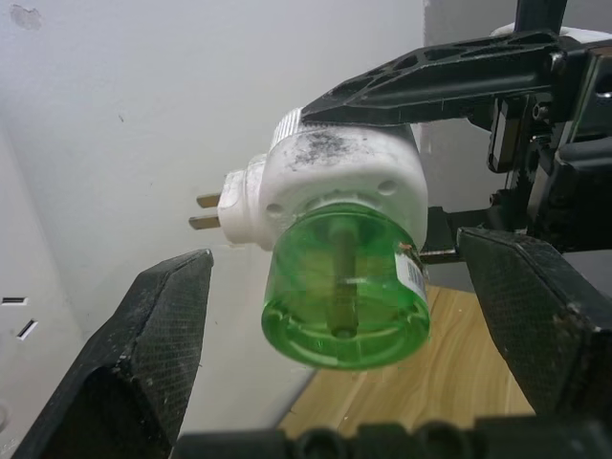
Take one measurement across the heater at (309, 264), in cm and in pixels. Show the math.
Actual span ≈ 6.5 cm
Opposite edges: (307, 124), (312, 365)
Span in pixels = √((312 - 307)² + (365 - 124)²) = 241 px
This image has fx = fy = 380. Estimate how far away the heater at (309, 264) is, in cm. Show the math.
Depth = focal length · actual span / span in pixels = 380 · 6.5 / 241 = 10.2 cm
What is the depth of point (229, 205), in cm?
11.3
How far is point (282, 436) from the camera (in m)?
0.053
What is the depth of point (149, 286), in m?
0.076
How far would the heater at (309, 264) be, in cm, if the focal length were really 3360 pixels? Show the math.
Depth = focal length · actual span / span in pixels = 3360 · 6.5 / 241 = 90.6 cm
